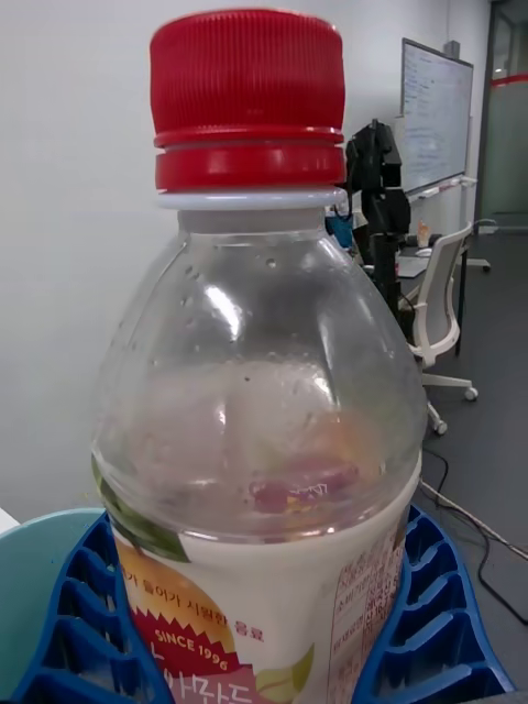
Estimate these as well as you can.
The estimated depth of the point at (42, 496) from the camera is 4.9 feet.
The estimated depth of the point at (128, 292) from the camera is 5.3 feet.
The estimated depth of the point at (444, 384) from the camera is 7.5 feet.
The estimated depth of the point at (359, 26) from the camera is 8.6 feet.
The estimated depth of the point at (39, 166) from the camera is 4.2 feet.
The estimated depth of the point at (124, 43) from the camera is 4.7 feet.
